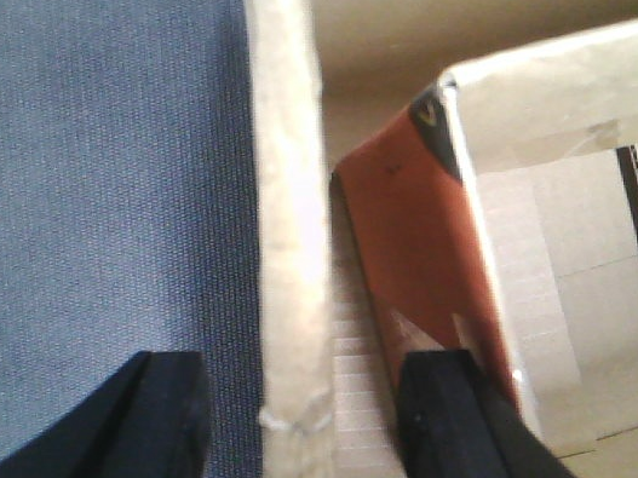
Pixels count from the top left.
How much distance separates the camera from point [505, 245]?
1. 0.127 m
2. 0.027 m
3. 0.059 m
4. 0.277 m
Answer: 4
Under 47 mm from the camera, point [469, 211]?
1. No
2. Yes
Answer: 1
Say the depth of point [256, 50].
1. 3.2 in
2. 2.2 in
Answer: 1
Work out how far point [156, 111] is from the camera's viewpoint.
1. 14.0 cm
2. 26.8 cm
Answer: 2
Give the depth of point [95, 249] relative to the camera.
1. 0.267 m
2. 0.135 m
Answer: 1
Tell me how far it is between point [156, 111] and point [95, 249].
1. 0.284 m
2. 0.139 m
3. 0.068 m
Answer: 3
